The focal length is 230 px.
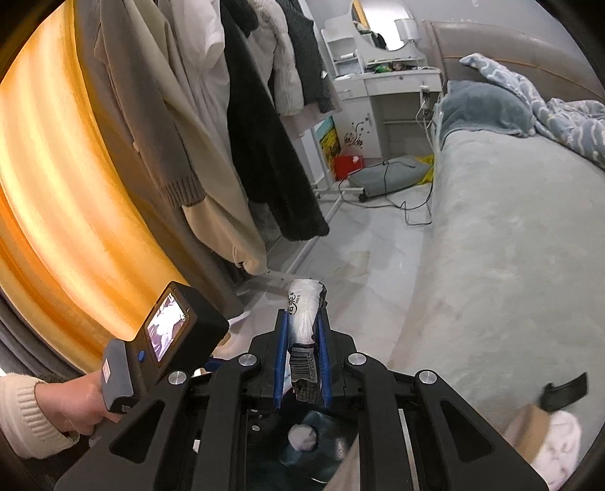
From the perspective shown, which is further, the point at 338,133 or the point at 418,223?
the point at 338,133

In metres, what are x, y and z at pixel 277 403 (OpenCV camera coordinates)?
(-0.008, 0.049, 0.065)

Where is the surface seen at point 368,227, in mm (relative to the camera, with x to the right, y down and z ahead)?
(306, -121, 1035)

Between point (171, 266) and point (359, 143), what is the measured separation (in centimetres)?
139.1

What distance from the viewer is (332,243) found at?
3.384ft

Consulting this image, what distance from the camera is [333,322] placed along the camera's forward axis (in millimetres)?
720

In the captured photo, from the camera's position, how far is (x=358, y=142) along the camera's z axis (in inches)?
56.48

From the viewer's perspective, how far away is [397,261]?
827 mm

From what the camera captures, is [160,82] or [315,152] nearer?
[160,82]

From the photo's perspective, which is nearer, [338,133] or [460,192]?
[460,192]

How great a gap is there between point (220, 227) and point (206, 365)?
14.59 inches

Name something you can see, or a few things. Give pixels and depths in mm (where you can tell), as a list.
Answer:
- orange curtain [57, 169]
- flattened black tissue wrapper [304, 302]: 120 mm
- white crumpled ball [303, 436]: 430 mm
- bin [329, 427]: 444 mm

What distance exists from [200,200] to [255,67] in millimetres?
324

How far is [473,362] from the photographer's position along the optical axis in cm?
13.5

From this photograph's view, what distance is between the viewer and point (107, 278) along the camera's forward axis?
476 millimetres

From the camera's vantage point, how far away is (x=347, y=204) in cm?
124.2

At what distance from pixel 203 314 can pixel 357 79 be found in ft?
5.06

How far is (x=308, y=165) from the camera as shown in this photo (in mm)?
1275
